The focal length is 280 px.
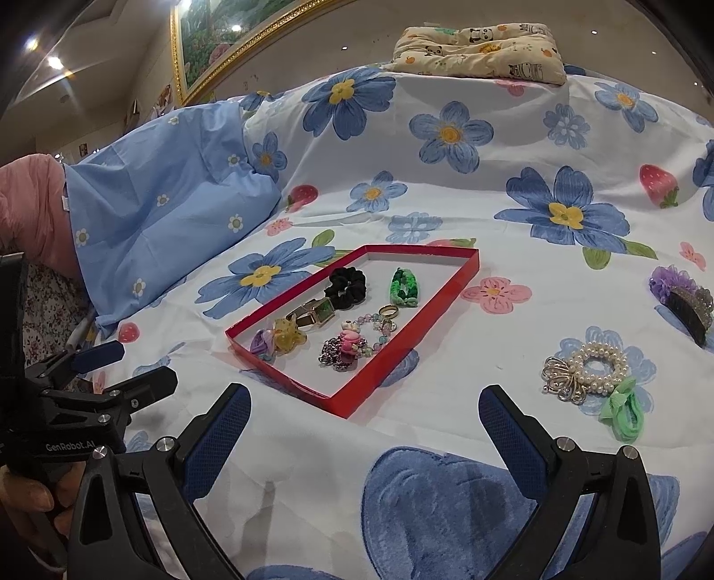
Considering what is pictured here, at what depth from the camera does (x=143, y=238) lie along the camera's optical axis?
0.54m

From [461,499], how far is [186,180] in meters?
0.99

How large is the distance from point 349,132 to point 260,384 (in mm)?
619

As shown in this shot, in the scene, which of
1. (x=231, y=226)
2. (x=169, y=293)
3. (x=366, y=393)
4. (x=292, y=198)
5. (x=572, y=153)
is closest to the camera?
(x=366, y=393)

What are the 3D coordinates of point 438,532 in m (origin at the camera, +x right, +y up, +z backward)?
(0.037, -0.111, -0.097)

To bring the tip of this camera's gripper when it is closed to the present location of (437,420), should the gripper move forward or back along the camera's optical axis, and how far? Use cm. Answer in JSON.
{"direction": "forward", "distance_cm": 4.5}

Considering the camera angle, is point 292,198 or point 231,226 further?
point 292,198

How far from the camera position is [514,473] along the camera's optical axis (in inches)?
2.80

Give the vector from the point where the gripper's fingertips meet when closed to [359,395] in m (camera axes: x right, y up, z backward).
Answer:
(-0.003, -0.031, -0.072)

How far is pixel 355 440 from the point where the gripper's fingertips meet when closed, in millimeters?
44

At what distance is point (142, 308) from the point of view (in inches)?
19.12

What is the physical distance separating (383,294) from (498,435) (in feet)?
0.93

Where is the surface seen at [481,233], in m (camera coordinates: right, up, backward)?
(0.200, 0.122, -0.419)

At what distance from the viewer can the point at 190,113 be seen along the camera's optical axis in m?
0.67

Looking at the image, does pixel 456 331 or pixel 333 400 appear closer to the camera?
pixel 333 400

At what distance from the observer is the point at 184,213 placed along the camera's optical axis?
0.62 m

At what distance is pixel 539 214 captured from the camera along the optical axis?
42.6 cm

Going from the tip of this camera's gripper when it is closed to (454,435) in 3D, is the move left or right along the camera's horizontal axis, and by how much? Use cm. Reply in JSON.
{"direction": "right", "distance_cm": 6.0}

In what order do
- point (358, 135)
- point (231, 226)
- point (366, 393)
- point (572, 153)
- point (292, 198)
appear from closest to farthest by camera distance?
point (366, 393) → point (572, 153) → point (358, 135) → point (231, 226) → point (292, 198)

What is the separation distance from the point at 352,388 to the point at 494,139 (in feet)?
1.86

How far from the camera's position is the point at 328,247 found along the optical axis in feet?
1.75

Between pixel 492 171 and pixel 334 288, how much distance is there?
1.370ft

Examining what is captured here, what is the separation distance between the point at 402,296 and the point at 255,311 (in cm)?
19.3

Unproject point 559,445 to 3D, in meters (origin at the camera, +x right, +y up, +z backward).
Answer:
(0.061, -0.043, -0.061)

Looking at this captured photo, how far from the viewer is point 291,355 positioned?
0.950 feet

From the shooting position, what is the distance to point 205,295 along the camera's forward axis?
0.49m

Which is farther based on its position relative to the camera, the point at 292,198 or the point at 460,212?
the point at 292,198
